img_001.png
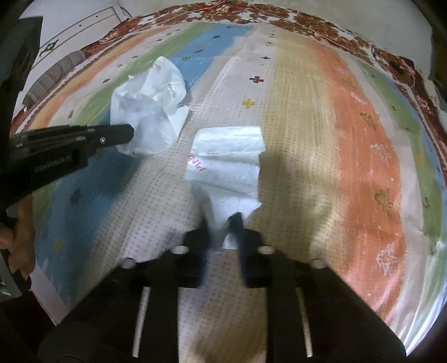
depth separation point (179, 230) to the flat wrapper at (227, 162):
24 mm
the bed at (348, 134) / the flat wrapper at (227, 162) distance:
162 mm
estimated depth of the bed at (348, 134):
169 mm
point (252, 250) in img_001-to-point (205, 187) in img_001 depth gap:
49 mm
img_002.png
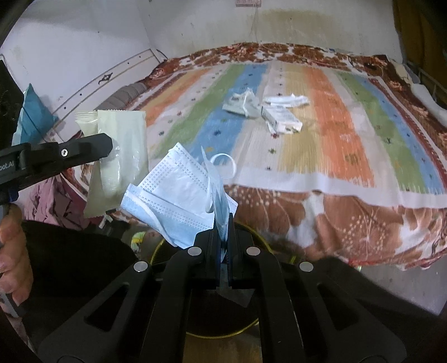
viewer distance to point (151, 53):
1190 mm
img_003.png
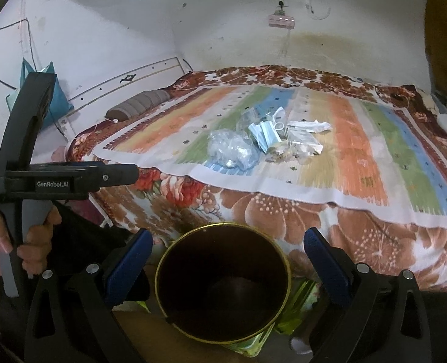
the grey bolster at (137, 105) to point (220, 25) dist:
945 mm
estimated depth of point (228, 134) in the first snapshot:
162 mm
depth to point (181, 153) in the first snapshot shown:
158 mm
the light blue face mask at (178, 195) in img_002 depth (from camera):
127 mm
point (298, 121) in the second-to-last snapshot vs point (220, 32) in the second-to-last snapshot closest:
point (298, 121) in the second-to-last snapshot
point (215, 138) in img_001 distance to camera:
160 mm
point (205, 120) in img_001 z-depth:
178 mm
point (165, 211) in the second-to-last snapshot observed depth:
123 mm
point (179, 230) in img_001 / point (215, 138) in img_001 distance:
89 mm
